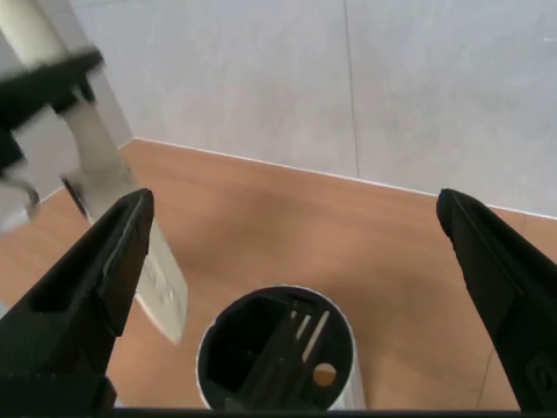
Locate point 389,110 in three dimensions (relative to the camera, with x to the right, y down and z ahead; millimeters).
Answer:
(201, -177, 691)

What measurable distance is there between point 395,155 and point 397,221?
129 millimetres

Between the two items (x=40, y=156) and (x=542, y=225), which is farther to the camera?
(x=40, y=156)

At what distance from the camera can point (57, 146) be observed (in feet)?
3.400

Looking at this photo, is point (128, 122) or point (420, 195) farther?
point (128, 122)

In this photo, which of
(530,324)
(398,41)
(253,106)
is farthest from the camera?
(253,106)

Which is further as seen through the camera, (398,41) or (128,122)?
(128,122)

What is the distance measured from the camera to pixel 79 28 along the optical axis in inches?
39.45

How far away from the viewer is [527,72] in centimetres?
53.4

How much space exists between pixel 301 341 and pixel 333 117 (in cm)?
52.9

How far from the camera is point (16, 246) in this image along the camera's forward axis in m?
0.943

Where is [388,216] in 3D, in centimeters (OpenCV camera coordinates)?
(21.3, 1.5, 74.1)

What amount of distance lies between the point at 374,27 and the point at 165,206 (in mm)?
616

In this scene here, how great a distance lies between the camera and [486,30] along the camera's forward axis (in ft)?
1.736

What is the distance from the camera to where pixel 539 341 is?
0.258ft

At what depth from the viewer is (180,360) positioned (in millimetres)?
617

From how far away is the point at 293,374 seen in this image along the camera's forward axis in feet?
1.078

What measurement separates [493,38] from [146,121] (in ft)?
3.127

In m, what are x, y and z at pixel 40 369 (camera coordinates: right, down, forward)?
(-0.040, 0.027, 0.063)

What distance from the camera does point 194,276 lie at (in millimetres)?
742

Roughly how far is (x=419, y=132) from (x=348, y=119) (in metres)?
0.138

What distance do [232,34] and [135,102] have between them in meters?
0.500

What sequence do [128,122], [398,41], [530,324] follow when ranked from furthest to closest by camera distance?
1. [128,122]
2. [398,41]
3. [530,324]
